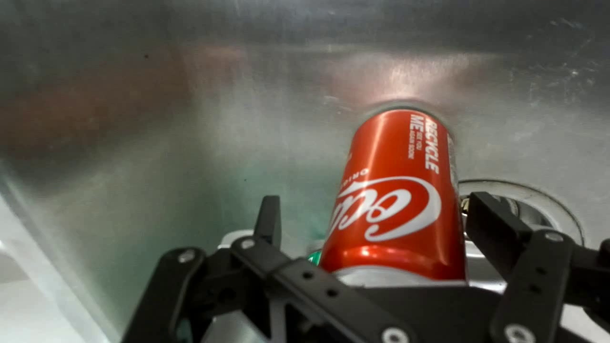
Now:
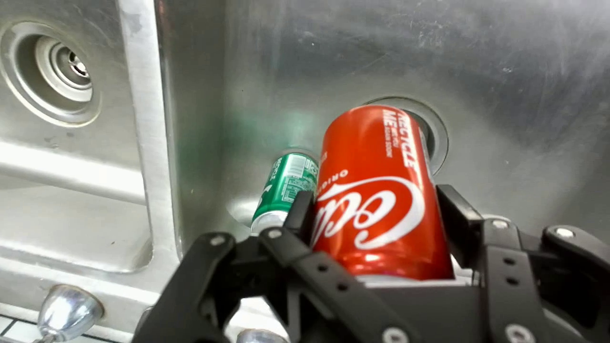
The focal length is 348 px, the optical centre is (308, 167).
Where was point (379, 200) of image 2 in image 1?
moved
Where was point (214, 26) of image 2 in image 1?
[166, 121]
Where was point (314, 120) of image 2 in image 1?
hidden
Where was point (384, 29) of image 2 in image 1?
[461, 81]
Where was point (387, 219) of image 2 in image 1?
moved
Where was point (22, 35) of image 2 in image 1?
hidden
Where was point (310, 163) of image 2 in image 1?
hidden
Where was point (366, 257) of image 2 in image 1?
moved
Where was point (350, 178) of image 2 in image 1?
moved
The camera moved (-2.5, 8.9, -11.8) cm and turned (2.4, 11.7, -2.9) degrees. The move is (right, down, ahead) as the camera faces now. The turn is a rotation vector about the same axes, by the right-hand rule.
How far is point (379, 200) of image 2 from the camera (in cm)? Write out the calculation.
Match in image 1: it moved, so can't triangulate
Depth ≈ 13.2 cm
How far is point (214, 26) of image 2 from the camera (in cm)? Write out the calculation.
Match in image 1: (166, 121)
Lens distortion: small
With the camera's turn undone = (166, 121) rotated by (-2.4, -11.7, 2.9) degrees = (78, 122)
Shift in x = 78 - 214 = -136 px
Pixels from centre = 78 - 308 = -230 px
Depth = (focal length * move right - pixels from centre * move ahead) / shift = (348 * (-2.5) - (-230) * (-11.8)) / (-136) = (-870 - 2714) / (-136) = -3584 / (-136) = 26.4 cm
